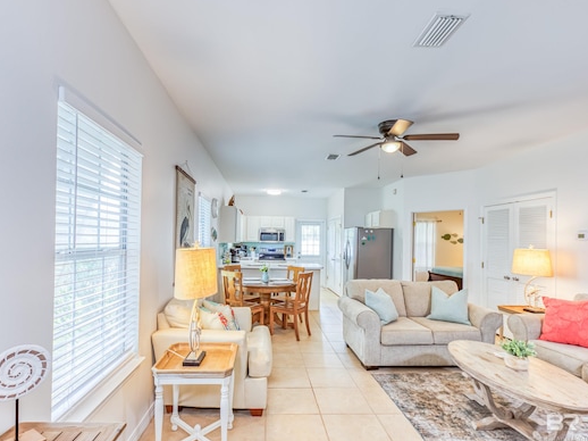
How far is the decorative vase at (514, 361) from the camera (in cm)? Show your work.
Edge pixels: (503, 360), (528, 365)
Physical size: about 18.7 cm
Size in pixels = sqrt((528 - 503)^2 + (365 - 360)^2) = 25 px
Focal length: about 320 px
Distance = focal length * physical size / size in pixels = 320 * 18.7 / 25 = 239.4 cm
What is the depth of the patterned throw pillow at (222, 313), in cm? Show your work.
Edge pixels: (205, 299), (239, 329)
Physical size: about 44.2 cm
Size in pixels = sqrt((239 - 205)^2 + (329 - 299)^2) = 45 px
Distance = focal length * physical size / size in pixels = 320 * 44.2 / 45 = 314.3 cm
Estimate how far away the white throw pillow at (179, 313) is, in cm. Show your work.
Edge pixels: (163, 311), (191, 311)
Physical size: about 23.2 cm
Size in pixels = 191 - 163 = 28 px
Distance = focal length * physical size / size in pixels = 320 * 23.2 / 28 = 265.1 cm
